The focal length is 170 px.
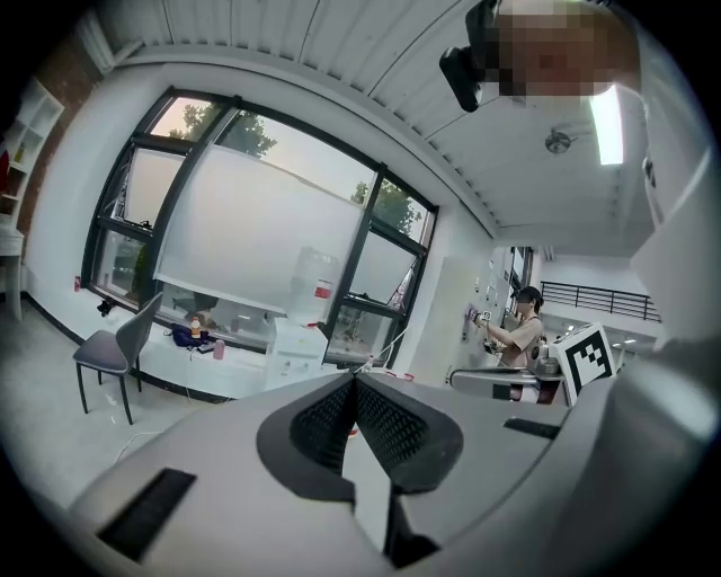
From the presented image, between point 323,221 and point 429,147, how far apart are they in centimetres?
144.8

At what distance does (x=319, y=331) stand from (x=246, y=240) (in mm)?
990

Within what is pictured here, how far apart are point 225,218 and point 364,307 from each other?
60.10 inches

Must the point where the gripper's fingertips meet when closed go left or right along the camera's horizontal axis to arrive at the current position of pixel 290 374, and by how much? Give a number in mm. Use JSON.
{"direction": "left", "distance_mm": 414}

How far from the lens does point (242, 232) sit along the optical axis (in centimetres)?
122.5

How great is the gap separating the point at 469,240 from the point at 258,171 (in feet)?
8.542

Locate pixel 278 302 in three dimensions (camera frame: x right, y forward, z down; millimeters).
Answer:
(-712, 1428, 109)

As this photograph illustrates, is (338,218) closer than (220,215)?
No

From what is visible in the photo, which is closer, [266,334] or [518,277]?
[266,334]

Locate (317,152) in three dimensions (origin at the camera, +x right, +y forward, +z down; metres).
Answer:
(-0.420, 1.404, -1.371)

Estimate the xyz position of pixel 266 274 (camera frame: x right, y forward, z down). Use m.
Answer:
(-0.796, 1.356, -0.136)

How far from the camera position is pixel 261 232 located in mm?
1296

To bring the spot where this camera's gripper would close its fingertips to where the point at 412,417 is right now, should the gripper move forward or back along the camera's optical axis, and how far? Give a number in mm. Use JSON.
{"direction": "back", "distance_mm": 53}

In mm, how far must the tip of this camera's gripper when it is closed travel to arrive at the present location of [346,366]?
1768

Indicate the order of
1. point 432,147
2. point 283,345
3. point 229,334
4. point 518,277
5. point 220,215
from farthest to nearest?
point 518,277
point 432,147
point 229,334
point 220,215
point 283,345

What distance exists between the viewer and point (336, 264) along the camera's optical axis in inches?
39.46

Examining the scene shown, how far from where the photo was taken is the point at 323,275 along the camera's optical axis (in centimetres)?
94.4

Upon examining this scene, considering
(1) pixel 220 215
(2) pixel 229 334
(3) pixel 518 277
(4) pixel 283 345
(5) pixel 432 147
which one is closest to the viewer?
(4) pixel 283 345

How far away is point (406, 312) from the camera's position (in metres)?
2.039

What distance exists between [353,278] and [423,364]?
1169 mm

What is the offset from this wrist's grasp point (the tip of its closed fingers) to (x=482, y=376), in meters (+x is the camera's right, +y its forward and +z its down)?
(0.133, 0.048, 0.046)

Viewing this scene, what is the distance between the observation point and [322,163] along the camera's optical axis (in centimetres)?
144.8

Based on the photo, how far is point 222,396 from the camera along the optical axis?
3.136ft

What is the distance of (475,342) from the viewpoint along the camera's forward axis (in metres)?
1.569

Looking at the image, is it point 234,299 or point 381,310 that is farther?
point 381,310

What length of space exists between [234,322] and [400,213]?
6.983 feet

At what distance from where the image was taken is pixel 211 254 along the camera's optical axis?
1.131m
